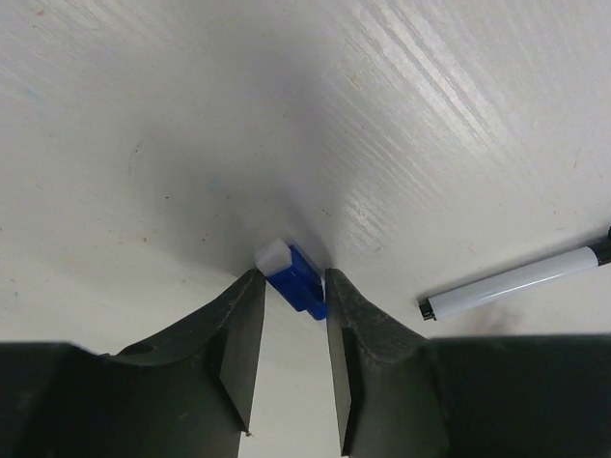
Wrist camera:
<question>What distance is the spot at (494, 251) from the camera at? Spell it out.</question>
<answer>one hundred fifty millimetres</answer>
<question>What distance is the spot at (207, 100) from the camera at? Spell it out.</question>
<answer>one hundred eight millimetres</answer>
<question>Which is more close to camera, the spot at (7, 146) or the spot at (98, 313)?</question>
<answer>the spot at (7, 146)</answer>
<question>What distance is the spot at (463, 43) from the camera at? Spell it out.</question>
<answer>one hundred four millimetres</answer>
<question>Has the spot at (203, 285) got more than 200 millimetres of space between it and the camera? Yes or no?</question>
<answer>no</answer>
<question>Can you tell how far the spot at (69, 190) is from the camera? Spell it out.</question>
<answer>one hundred twenty-two millimetres</answer>
